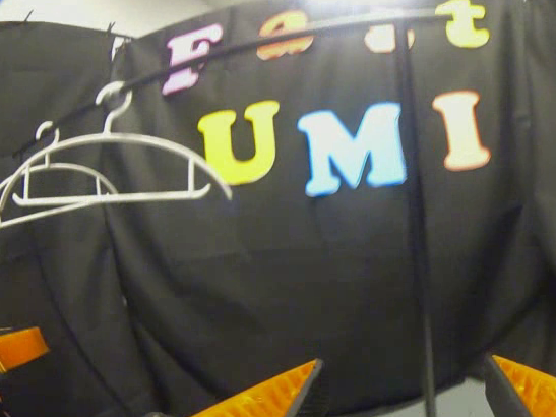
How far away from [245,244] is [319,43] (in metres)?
0.850

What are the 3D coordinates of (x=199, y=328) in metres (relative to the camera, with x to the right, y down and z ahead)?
(-0.348, 0.512, 1.202)

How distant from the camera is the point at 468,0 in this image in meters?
0.859

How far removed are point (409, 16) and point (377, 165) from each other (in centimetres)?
80.2

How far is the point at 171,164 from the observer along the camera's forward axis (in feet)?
3.965

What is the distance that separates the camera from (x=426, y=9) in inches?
36.30

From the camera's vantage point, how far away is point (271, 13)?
111.0 cm

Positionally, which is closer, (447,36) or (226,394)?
(447,36)

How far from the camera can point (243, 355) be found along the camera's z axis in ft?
3.892

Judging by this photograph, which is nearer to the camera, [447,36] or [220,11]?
[447,36]

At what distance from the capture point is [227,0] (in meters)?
2.174

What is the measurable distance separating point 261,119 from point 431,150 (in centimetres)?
60.0

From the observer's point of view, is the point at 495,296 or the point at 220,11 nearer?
the point at 495,296

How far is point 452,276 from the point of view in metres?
0.967

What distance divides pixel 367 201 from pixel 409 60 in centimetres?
78.9

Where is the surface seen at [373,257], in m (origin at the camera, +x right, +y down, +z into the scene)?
(0.320, 0.192, 1.060)

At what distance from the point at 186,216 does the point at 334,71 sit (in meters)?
0.773

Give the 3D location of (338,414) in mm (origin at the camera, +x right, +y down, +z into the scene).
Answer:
(171, 1032, 1174)

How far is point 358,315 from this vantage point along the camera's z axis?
1100 millimetres

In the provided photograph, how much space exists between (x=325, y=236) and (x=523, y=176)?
71.7 cm

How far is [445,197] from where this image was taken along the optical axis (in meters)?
0.958
